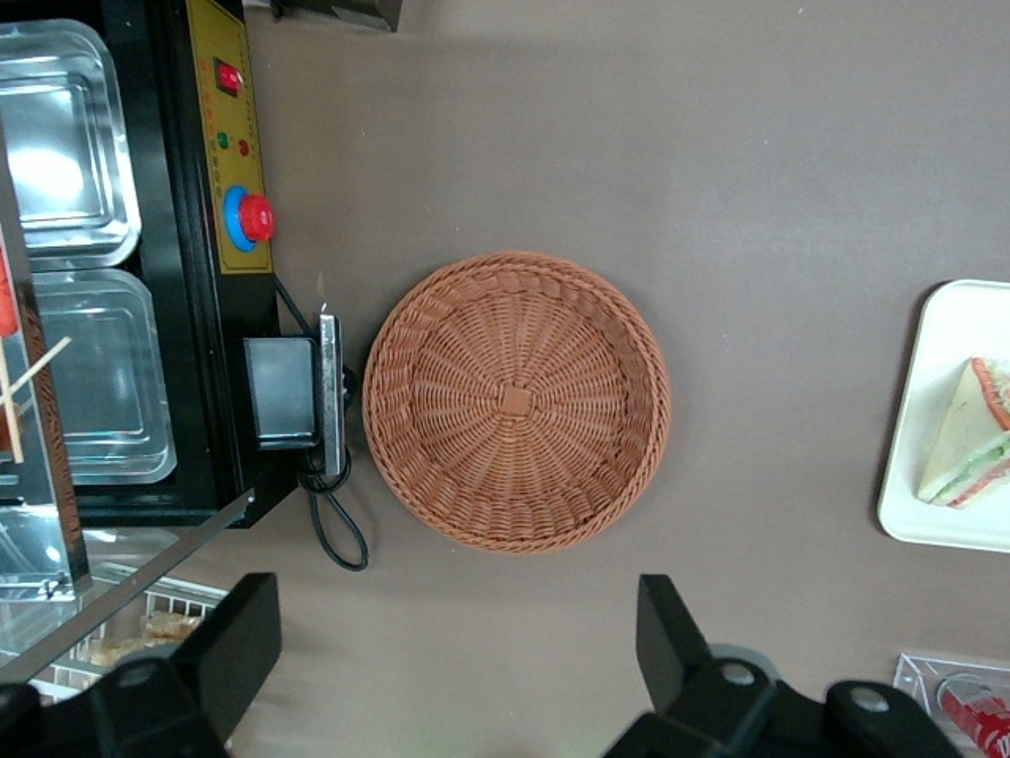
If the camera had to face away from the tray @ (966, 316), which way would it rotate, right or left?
Left.
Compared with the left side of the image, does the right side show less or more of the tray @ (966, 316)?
More.
